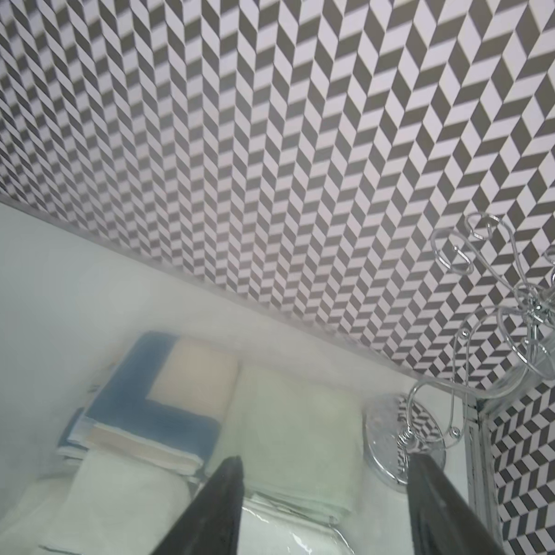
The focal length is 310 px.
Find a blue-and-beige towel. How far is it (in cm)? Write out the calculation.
Position in the image: (155, 415)
Opposite edges: (138, 458), (163, 333)
Size in pixels = sqrt((163 - 138)^2 + (458 - 333)^2) = 127 px
Actual size ≈ 17.8 cm
Distance from the camera = focal length * actual size / size in pixels = 310 * 17.8 / 127 = 43.4 cm
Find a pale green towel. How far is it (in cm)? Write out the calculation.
Position in the image: (293, 432)
Opposite edges: (225, 418), (362, 467)
Size in pixels = sqrt((362 - 225)^2 + (467 - 418)^2) = 145 px
Actual size ≈ 21.2 cm
Distance from the camera = focal length * actual size / size in pixels = 310 * 21.2 / 145 = 45.3 cm
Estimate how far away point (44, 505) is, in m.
0.35
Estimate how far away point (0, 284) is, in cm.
54.5
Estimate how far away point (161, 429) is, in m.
0.42
